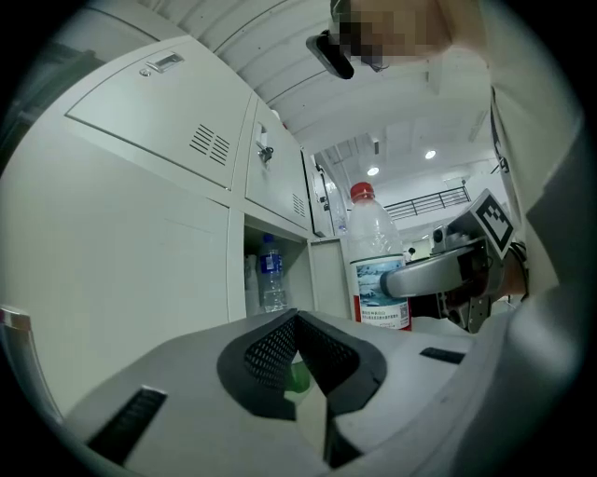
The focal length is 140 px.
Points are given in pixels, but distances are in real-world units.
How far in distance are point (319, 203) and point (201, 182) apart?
0.435m

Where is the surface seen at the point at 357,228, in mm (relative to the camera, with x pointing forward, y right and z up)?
(155, 68, 12)

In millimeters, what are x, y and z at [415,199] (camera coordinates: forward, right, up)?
(4665, 4741, 1611)

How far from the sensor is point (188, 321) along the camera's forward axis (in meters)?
0.114

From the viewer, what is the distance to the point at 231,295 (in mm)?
173

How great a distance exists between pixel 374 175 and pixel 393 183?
3.214 ft

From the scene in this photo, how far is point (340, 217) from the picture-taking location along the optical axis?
0.937 metres

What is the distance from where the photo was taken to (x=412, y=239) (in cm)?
507.5

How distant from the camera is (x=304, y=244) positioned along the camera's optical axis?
1.485 ft

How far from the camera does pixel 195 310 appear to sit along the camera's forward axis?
0.125 meters

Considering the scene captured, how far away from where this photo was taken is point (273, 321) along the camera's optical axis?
0.084 meters

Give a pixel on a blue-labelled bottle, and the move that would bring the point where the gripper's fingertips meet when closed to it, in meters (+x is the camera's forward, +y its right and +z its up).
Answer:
(271, 275), offset (0.262, -0.081, -0.045)

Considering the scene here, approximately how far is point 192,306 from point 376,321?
0.191m

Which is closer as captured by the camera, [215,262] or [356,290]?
[356,290]

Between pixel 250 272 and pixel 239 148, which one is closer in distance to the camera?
pixel 239 148

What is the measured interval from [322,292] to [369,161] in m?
5.462

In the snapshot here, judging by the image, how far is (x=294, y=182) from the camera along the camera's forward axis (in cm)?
43.9
